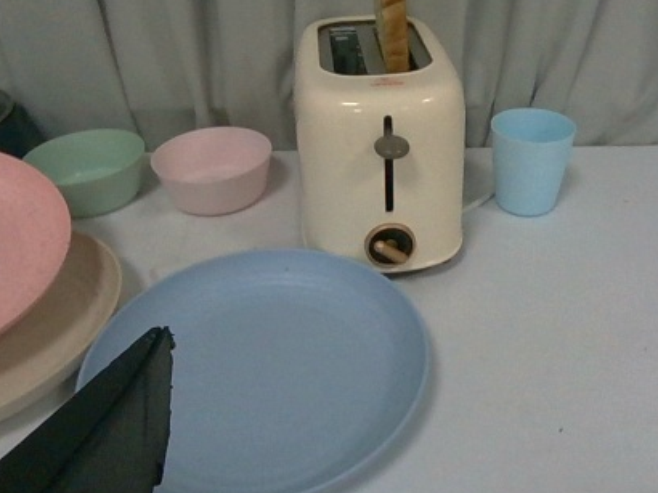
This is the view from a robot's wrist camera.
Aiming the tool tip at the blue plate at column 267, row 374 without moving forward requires 6.9 centimeters to the left and 26.1 centimeters down.
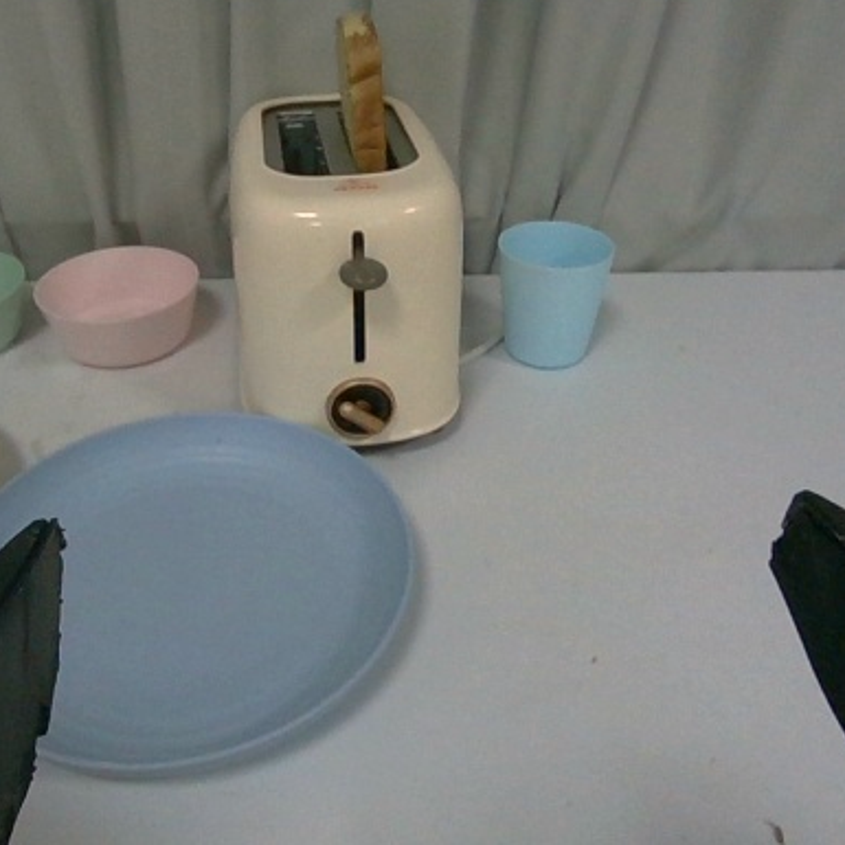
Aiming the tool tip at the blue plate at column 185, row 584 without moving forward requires 7.3 centimeters to the left and 26.2 centimeters down.
